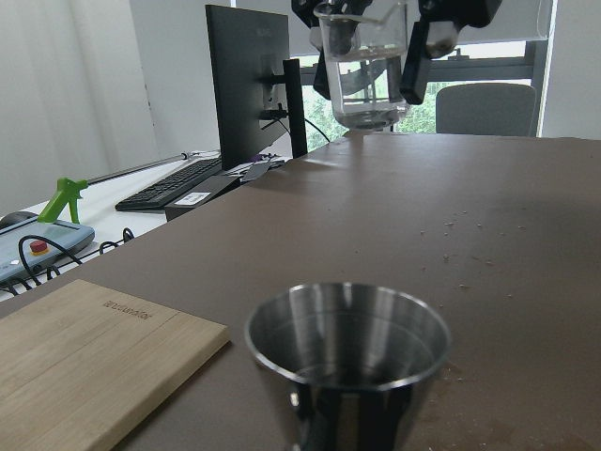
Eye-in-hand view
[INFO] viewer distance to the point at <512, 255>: 56 centimetres
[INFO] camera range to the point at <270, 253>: 61 centimetres
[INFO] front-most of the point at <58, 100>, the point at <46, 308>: The point at <46, 308>
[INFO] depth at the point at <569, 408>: 33 centimetres
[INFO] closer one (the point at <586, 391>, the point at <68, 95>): The point at <586, 391>
